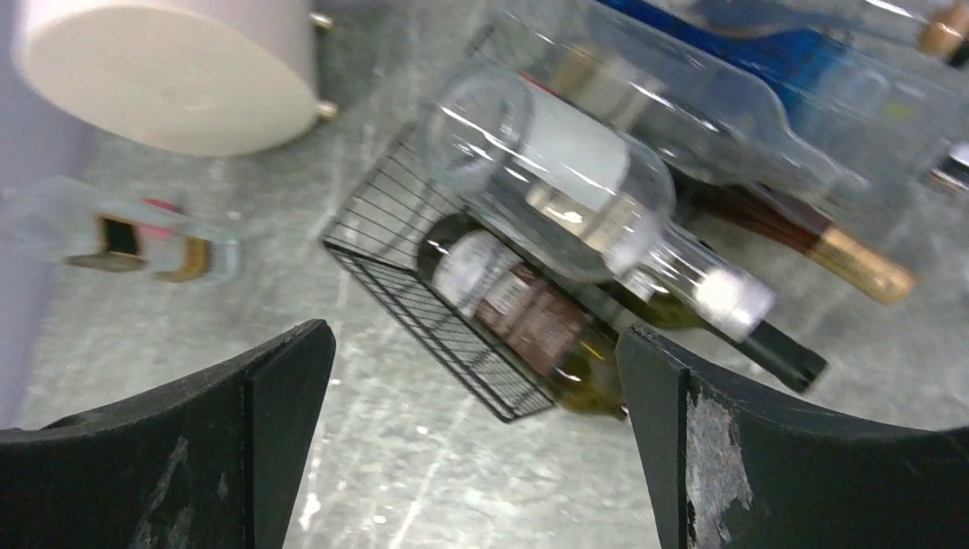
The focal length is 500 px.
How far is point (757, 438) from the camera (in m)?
0.072
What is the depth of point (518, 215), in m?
0.305
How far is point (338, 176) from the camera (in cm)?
56.9
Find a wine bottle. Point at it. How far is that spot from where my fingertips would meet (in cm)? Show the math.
Where the fingertips would meet: at (474, 334), depth: about 14.9 cm
Wine bottle: at (493, 286), depth: about 39.2 cm
Forward = object depth - fingertip depth = 39.2 - 14.9 = 24.3 cm
Right of the fingertips: about 0.5 cm
Down from the fingertips: about -0.7 cm
Total distance = sqrt(forward^2 + right^2 + down^2) = sqrt(24.3^2 + 0.5^2 + (-0.7)^2) = 24.3 cm
